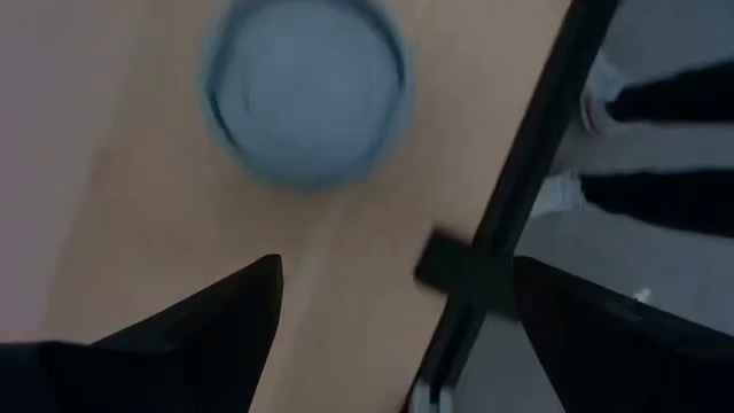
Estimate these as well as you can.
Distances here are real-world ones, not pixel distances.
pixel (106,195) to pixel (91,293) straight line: 38 millimeters.
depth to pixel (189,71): 136 millimeters.
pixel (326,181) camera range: 119 millimeters.
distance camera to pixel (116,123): 133 millimeters.
